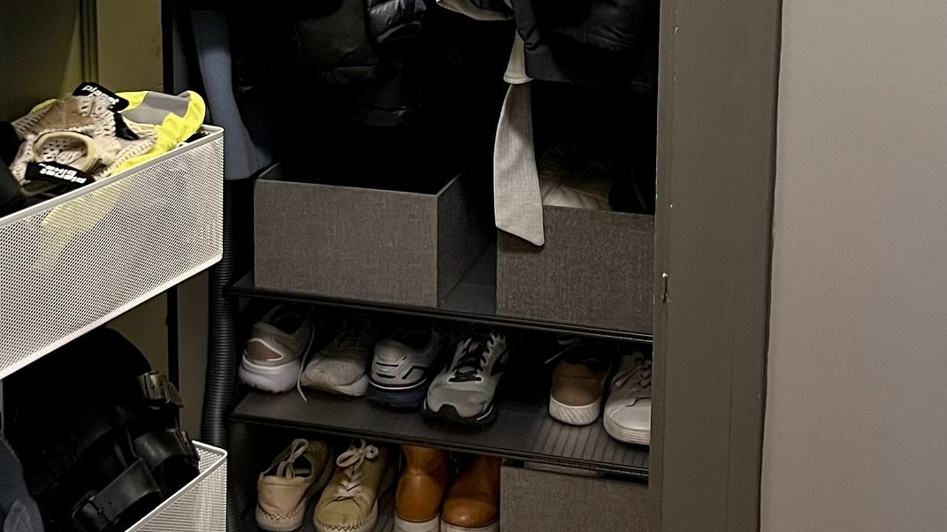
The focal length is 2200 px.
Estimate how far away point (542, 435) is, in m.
3.012
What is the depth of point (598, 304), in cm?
291.3
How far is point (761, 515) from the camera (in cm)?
198.3
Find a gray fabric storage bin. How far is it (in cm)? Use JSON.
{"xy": [365, 238], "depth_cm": 300.6}
